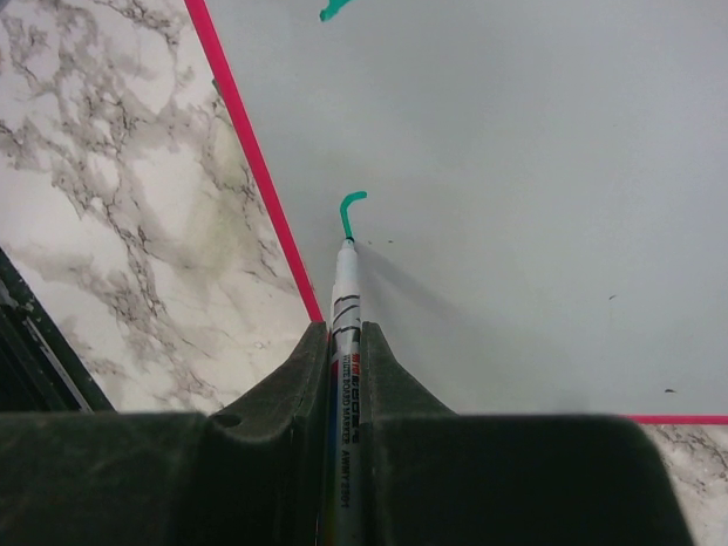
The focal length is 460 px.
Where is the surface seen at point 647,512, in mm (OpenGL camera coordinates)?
(21, -18, -33)

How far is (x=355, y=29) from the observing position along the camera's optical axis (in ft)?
0.450

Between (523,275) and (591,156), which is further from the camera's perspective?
(523,275)

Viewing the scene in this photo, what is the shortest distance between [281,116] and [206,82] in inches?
9.27

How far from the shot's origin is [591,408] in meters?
0.227

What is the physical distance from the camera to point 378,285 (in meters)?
0.199

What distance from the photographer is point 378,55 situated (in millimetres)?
141

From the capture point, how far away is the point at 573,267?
179 mm

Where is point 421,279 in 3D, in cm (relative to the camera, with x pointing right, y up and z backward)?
(2.4, -0.3, -19.4)

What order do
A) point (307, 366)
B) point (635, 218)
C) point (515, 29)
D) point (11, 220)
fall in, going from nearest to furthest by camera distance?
point (307, 366) < point (515, 29) < point (635, 218) < point (11, 220)

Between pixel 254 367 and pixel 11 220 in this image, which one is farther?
pixel 11 220

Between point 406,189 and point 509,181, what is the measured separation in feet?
0.119

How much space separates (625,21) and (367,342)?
11.4cm

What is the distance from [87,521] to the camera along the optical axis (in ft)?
0.105

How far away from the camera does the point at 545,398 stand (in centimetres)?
22.8

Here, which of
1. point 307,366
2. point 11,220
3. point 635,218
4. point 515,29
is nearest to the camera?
point 307,366

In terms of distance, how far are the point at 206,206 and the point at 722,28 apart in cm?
30.2

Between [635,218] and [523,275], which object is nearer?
[635,218]

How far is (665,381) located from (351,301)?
0.160 meters

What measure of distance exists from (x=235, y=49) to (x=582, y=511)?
15.4cm

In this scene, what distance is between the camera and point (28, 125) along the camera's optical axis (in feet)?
1.297

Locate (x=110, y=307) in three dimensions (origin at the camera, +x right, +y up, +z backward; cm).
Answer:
(-19.1, -2.6, -34.6)

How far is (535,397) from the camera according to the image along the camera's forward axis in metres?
0.229
